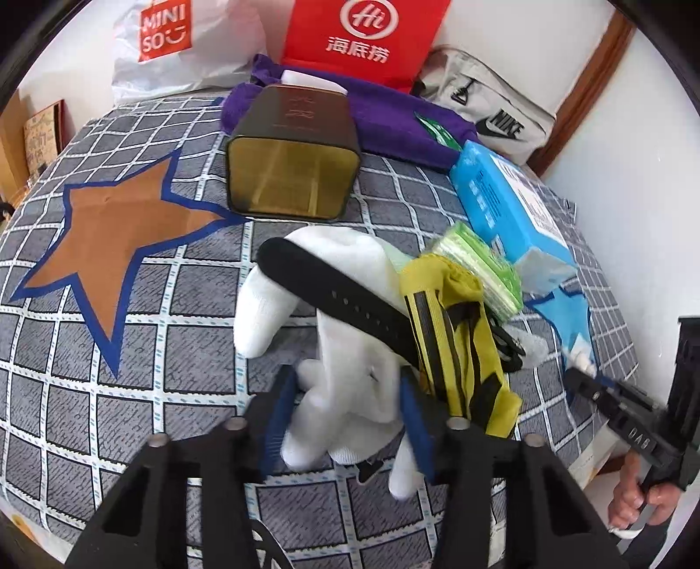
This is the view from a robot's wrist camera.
<question>Report the depth value at the dark tin box at 293,153.
A) 275 millimetres
B) 574 millimetres
C) 132 millimetres
D) 63 millimetres</question>
<answer>C</answer>
<question>Report the depth value at the spot at 369,405.
A) 145 millimetres
B) 99 millimetres
C) 68 millimetres</question>
<answer>B</answer>
<question>Report the depth value at the purple towel at 393,117.
A) 329 millimetres
B) 646 millimetres</question>
<answer>A</answer>
<question>Report the depth value at the yellow pouch at 460,342.
A) 57 millimetres
B) 105 millimetres</question>
<answer>B</answer>
<question>Report the depth value at the spot at 148,390.
A) 67 millimetres
B) 99 millimetres</question>
<answer>B</answer>
<question>Report the depth value at the white glove at 348,353.
A) 55 millimetres
B) 98 millimetres</question>
<answer>B</answer>
<question>Camera-to-green sachet at 437,129 range?
A) 107 millimetres
B) 349 millimetres
C) 59 millimetres
D) 193 millimetres</question>
<answer>B</answer>
